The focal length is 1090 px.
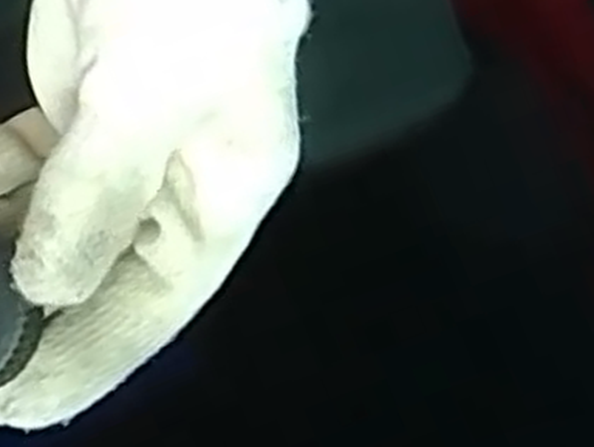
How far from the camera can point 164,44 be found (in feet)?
0.792

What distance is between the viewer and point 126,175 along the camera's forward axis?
0.244 m

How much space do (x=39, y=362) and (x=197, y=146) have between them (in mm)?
64

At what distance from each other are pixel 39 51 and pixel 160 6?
5.2 centimetres

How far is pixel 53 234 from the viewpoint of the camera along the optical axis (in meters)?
0.241

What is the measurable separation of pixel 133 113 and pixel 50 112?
0.158ft

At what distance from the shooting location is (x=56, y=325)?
0.258 meters

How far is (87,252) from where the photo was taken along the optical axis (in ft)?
0.804

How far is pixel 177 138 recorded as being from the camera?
0.245 meters

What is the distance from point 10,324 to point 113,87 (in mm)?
59

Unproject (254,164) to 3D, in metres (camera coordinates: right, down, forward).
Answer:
(-0.010, -0.014, 0.264)

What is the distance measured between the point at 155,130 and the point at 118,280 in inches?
1.57

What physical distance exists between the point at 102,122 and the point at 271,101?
0.042 meters

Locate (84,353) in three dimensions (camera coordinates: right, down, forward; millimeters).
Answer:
(-50, 31, 256)

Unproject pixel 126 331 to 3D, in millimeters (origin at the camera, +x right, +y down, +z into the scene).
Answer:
(-41, 26, 258)

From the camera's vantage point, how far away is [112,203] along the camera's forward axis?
245 mm

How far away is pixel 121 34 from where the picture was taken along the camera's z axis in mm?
237

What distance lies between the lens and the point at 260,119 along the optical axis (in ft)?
0.848
